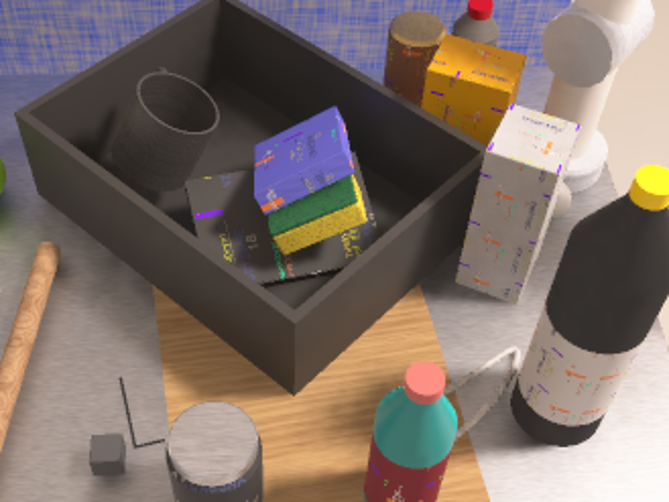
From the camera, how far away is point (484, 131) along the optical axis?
3.336 feet

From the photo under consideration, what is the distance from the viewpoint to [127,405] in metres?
0.902

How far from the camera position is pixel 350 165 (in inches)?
37.22

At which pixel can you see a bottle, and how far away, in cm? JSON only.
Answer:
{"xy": [409, 450], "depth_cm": 72.5}

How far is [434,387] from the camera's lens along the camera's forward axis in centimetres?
69.8

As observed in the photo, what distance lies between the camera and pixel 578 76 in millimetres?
1003

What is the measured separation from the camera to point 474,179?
98.1 cm

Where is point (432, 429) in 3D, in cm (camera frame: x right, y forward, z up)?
(7.5, 71.9, -13.7)

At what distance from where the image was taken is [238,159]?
112.9 centimetres

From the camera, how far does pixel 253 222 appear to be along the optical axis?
1.012 meters

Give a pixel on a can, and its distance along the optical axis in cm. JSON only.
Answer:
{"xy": [411, 51], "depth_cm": 109.9}
